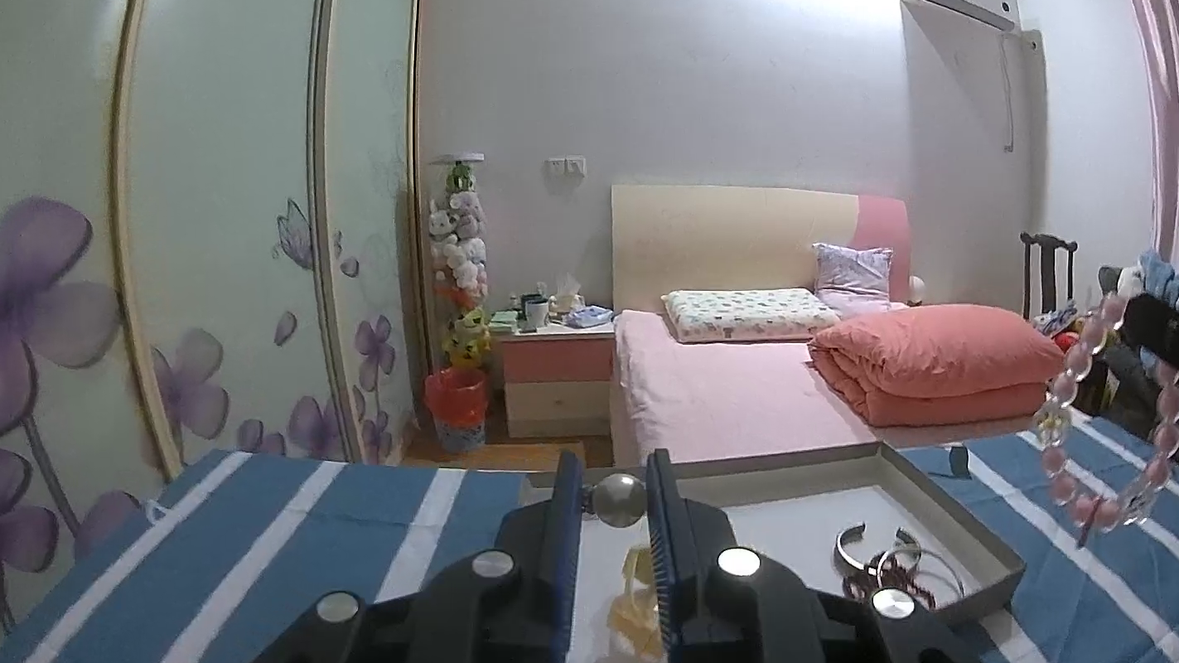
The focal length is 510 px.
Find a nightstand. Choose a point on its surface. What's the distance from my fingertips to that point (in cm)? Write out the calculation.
Where the fingertips would meet: pixel (615, 474), depth ≈ 13.1 cm
Nightstand: pixel (558, 368), depth ≈ 198.4 cm
Ahead = object depth − fingertip depth = 198.4 − 13.1 = 185.3 cm
Right of the fingertips ≈ -22.4 cm
Down from the fingertips ≈ 6.9 cm
Straight-line distance = √(ahead² + right² + down²) = √(185.3² + (-22.4)² + 6.9²) = 186.8 cm
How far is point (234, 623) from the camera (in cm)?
22.5
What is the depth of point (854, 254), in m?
2.114
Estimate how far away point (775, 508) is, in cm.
38.5
